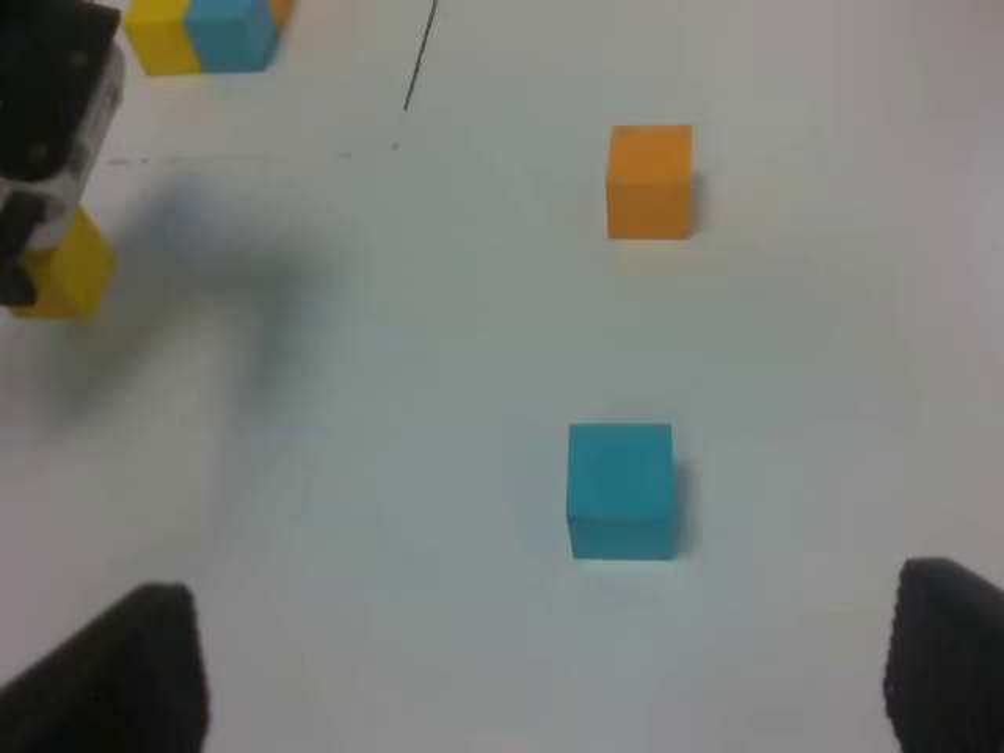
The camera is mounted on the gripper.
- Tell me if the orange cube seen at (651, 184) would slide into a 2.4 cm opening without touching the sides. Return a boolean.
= false
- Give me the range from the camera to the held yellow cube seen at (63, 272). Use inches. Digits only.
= 15.8
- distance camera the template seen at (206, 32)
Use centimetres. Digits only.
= 58.0
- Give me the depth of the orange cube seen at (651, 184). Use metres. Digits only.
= 0.458
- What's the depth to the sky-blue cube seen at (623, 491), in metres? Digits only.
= 0.357
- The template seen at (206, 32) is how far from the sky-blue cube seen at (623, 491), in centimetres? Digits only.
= 40.4
